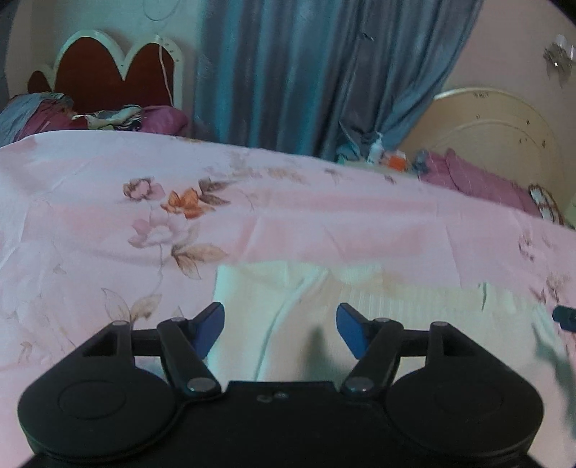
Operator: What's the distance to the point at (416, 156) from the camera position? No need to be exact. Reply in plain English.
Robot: It's about 136 cm away.
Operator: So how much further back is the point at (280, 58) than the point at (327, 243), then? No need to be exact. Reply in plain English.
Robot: Roughly 82 cm.
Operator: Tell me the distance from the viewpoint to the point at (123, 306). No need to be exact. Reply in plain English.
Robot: 18 cm from the camera.
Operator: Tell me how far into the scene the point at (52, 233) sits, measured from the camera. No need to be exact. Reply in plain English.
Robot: 21 cm.
